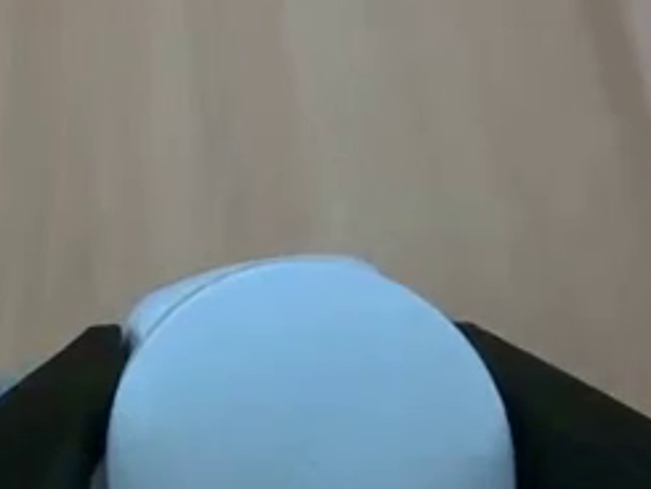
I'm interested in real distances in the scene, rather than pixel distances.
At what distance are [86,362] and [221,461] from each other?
0.065ft

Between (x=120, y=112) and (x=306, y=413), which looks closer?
(x=306, y=413)

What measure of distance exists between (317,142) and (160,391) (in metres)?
0.110

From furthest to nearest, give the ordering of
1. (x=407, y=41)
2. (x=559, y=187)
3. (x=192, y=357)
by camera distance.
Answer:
(x=559, y=187), (x=407, y=41), (x=192, y=357)

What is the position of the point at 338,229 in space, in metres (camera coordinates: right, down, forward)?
(0.002, -0.003, 0.181)

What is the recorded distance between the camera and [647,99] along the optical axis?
12.42 inches

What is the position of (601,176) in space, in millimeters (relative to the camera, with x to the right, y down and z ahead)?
(94, -24, 315)

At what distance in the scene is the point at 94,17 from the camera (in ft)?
0.666

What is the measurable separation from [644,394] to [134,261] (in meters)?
0.189

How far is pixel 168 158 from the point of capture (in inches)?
7.60

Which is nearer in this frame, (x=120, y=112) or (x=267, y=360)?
(x=267, y=360)

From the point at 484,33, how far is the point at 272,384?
0.273 meters

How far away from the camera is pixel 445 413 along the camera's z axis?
86 mm

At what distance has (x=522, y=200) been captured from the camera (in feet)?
1.051

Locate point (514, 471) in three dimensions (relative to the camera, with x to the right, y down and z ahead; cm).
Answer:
(1.7, 2.2, 8.6)

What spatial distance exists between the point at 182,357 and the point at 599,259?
251 mm

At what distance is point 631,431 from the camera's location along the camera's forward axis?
80 millimetres

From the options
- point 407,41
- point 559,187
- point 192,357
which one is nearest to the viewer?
point 192,357

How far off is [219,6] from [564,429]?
143 mm

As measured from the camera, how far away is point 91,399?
0.082 metres

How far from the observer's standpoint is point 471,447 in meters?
0.086

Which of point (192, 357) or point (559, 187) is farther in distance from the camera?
point (559, 187)

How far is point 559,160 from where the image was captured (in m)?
0.320
